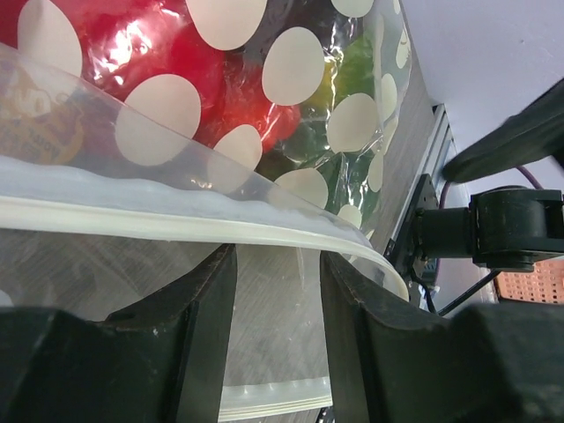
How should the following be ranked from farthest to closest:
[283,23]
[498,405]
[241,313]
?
[241,313]
[283,23]
[498,405]

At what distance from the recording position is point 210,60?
0.384 ft

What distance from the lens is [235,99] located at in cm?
12.5

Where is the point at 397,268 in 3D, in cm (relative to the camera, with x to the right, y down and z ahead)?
(13.0, 6.2, 38.7)

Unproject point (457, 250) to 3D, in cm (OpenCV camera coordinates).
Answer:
(20.4, 4.4, 40.0)

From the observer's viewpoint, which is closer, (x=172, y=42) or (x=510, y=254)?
(x=172, y=42)

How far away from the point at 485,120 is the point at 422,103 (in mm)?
172

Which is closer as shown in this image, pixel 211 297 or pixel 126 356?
pixel 126 356

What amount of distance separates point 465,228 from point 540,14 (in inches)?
13.56

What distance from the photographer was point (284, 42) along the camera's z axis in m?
0.125

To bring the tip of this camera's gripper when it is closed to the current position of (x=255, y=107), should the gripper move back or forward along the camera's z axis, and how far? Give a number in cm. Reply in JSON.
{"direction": "back", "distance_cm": 1.9}

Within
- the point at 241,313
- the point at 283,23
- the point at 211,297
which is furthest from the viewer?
the point at 241,313

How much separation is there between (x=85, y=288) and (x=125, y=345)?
0.117m

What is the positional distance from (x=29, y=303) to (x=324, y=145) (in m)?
0.136

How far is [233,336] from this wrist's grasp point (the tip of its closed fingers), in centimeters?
8.4

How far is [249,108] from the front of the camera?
129mm

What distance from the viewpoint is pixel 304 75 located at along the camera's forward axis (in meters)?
0.135

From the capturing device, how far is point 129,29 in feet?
0.356

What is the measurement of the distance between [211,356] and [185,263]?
9.5 cm

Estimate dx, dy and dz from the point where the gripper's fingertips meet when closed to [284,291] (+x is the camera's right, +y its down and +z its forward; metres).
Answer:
(0.004, 0.038, 0.096)

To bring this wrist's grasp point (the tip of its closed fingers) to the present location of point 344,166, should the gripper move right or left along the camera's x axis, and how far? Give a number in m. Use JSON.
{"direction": "right", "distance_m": 0.033}

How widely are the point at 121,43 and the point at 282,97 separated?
0.191 feet

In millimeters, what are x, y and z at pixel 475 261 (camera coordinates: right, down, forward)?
(218, 54, 386)

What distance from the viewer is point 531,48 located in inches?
20.02

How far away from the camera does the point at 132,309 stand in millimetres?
78

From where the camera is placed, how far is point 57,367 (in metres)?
0.036

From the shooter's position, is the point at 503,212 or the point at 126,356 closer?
the point at 126,356
